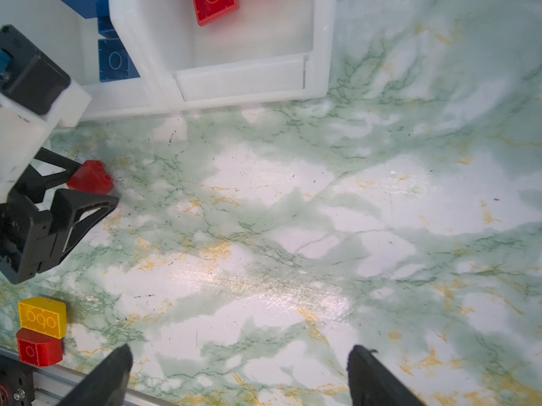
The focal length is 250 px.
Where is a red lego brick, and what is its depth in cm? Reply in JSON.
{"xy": [39, 348], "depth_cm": 30.8}
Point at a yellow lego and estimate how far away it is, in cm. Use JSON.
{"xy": [41, 312], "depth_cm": 30.1}
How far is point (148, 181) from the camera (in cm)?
25.4
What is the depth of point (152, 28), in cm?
15.9
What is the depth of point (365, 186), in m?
0.200
